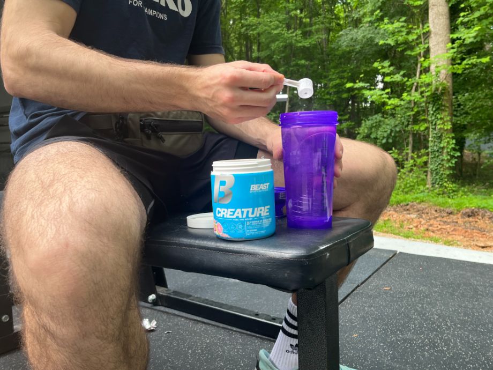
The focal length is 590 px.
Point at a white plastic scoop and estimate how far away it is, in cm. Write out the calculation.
Position in the image: (301, 87)
Endpoints: (284, 79), (313, 91)
Apparent size = √((313 − 284)² + (91 − 79)²) = 31 px
True size ≈ 4.7 cm
Depth = focal length × true size / apparent size = 590 × 4.7 / 31 = 89.5 cm
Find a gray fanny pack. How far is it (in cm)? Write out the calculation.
Position in the image: (152, 130)
Endpoints: (80, 121), (201, 134)
Apparent size = √((201 − 80)² + (134 − 121)²) = 122 px
True size ≈ 22.3 cm
Depth = focal length × true size / apparent size = 590 × 22.3 / 122 = 107.8 cm
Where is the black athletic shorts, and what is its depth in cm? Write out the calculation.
Position in the image: (159, 167)
Endpoints: (35, 145), (254, 157)
Apparent size = √((254 − 35)² + (157 − 145)²) = 219 px
True size ≈ 39.9 cm
Depth = focal length × true size / apparent size = 590 × 39.9 / 219 = 107.5 cm
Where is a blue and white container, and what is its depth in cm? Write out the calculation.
Position in the image: (243, 199)
Endpoints: (240, 159), (246, 239)
Apparent size = √((246 − 240)² + (239 − 159)²) = 80 px
True size ≈ 11.0 cm
Depth = focal length × true size / apparent size = 590 × 11.0 / 80 = 81.1 cm
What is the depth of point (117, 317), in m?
0.750
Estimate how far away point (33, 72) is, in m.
0.876
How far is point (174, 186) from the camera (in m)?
1.090
